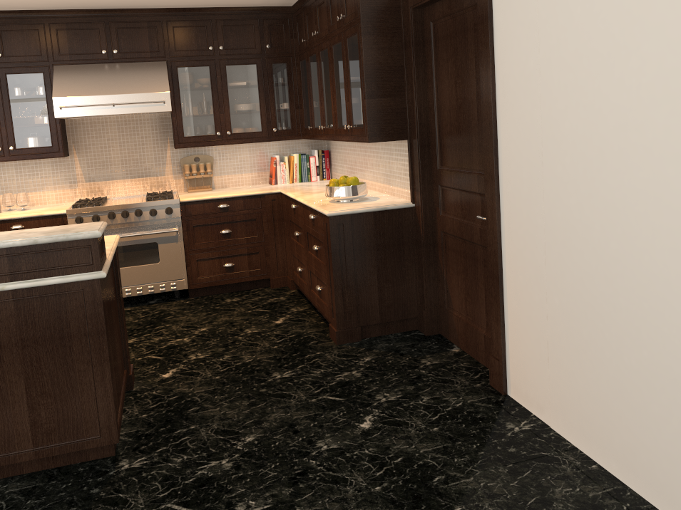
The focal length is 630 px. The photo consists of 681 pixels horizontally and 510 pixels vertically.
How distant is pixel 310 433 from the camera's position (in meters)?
3.17

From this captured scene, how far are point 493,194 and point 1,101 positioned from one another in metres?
4.28

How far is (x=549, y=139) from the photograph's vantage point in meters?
2.71

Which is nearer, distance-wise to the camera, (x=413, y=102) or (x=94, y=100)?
(x=413, y=102)

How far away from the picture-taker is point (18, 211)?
5.37 meters

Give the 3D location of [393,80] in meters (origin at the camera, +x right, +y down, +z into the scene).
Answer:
(0.35, -1.16, 4.11)

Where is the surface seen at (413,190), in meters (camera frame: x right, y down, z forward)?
(0.50, -0.44, 4.26)

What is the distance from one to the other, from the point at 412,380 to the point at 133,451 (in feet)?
4.98

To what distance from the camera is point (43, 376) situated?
2878mm

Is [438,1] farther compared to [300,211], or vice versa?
[300,211]

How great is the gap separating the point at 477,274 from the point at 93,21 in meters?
3.96

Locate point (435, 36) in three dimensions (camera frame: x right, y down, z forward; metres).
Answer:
(0.60, -1.37, 3.85)

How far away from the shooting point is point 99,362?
2923 mm

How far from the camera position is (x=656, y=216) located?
7.15 ft

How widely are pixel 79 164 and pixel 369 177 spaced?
8.92 ft

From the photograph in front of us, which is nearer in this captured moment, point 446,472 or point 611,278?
point 611,278

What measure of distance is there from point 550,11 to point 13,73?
454 cm

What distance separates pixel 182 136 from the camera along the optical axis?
18.7 feet

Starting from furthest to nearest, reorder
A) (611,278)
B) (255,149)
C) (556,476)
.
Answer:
(255,149) > (556,476) > (611,278)

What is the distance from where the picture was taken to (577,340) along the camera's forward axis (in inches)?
108

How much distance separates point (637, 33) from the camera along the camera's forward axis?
6.94ft

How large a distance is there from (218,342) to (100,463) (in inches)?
61.6

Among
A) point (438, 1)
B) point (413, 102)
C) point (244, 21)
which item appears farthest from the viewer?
point (244, 21)
